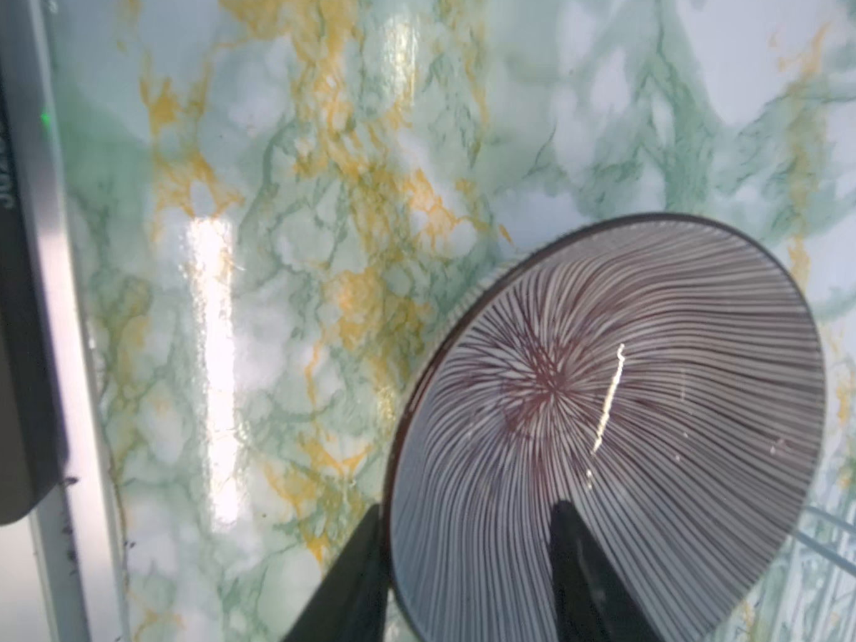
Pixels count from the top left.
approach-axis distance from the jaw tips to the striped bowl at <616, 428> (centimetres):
4.3
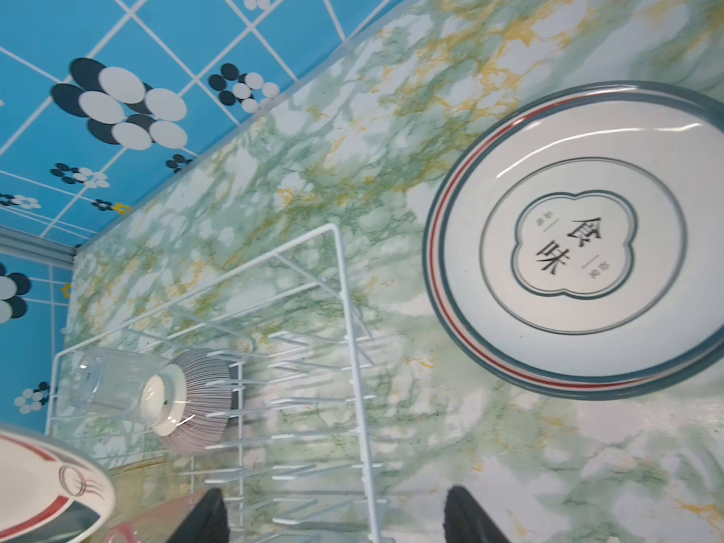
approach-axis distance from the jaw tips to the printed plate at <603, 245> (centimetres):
16.6
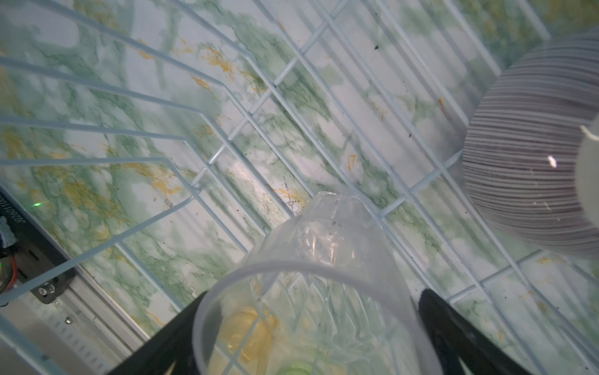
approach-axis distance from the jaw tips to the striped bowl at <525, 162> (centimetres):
2.2
